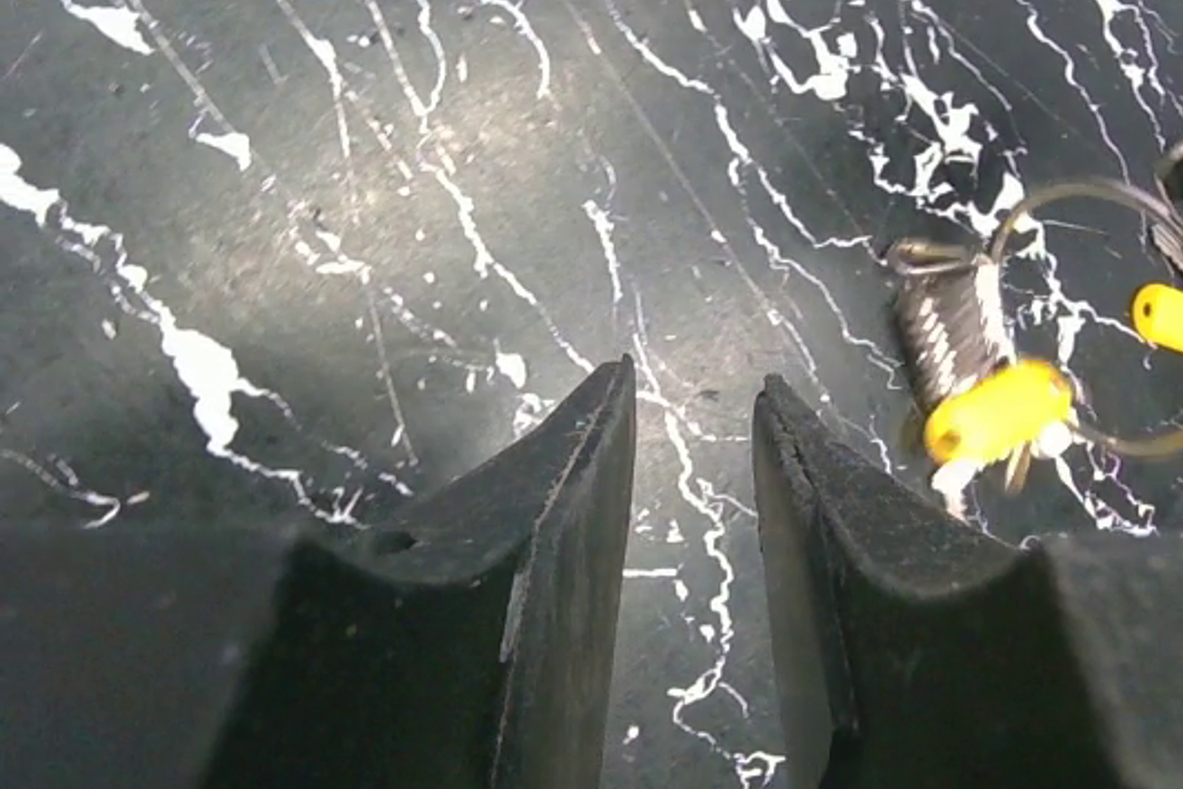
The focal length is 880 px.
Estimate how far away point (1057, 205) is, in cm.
31.2
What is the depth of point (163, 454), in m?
0.187
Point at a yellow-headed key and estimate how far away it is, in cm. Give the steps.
Location: (981, 425)
Endpoints: (981, 385), (1015, 448)
Apparent span = √((1015 - 981)² + (448 - 385)²) = 72 px
True span ≈ 2.3 cm
Distance = focal length · true span / apparent span = 880 · 2.3 / 72 = 28.1 cm
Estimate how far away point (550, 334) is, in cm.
22.7
